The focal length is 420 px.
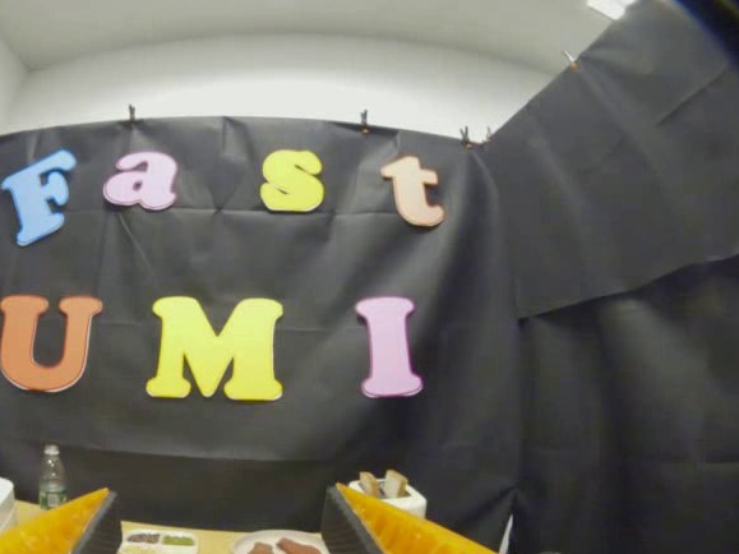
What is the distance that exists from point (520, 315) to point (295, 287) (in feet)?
2.38

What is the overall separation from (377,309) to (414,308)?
4.52 inches

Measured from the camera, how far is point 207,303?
1.05 metres

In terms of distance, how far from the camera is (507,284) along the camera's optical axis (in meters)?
1.32

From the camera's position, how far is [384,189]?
1.39 m

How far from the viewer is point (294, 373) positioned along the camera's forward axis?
1035mm

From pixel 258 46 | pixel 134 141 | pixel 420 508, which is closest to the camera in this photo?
pixel 420 508

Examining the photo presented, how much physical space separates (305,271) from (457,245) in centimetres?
51.3

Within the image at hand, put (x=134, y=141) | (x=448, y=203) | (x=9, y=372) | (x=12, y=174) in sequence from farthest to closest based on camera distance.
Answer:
(x=448, y=203)
(x=134, y=141)
(x=12, y=174)
(x=9, y=372)

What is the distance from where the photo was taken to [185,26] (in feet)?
6.13

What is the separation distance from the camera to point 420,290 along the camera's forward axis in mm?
1230

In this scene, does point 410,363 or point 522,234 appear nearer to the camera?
point 410,363

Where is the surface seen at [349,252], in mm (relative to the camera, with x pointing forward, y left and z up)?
(1235, 59, 84)

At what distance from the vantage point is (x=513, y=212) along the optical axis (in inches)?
54.45

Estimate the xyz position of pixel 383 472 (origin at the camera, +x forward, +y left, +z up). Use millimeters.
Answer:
(993, -75, -580)

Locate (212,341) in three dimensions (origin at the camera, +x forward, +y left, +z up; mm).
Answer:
(1008, 411, -192)

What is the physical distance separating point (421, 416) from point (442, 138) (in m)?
1.20

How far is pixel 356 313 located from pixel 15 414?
39.20 inches

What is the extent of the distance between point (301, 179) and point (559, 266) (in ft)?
2.85

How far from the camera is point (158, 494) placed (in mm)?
783

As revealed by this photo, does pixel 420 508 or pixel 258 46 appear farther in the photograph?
pixel 258 46

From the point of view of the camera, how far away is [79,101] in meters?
1.51

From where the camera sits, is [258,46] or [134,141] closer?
[134,141]
